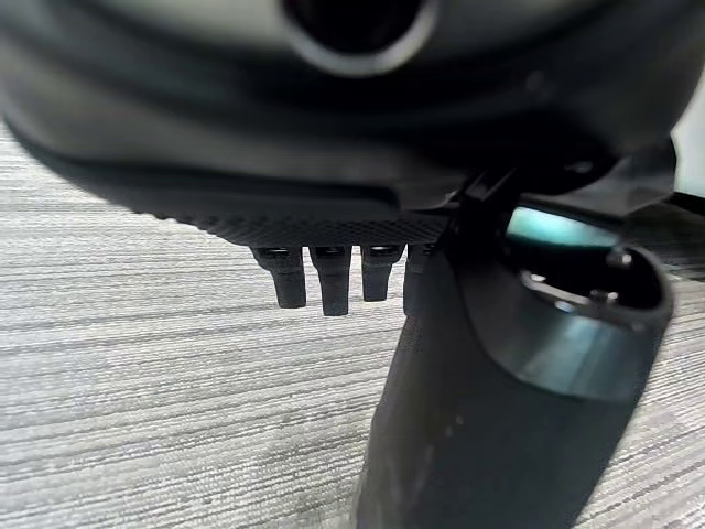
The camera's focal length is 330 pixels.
1. Does the spot at pixel 508,101 fall at a range of less than 0.071 metres from the camera? Write 1 for yes and 0 for no.
1
2. How far away does the spot at pixel 142,152 sit from the point where this was shot?
0.051 metres.
3. Find the real distance, not the image one, between the spot at pixel 227,235 and the spot at pixel 282,158.
0.036 metres.
4. Depth of the spot at pixel 282,158 from the viewer?
0.054 metres.
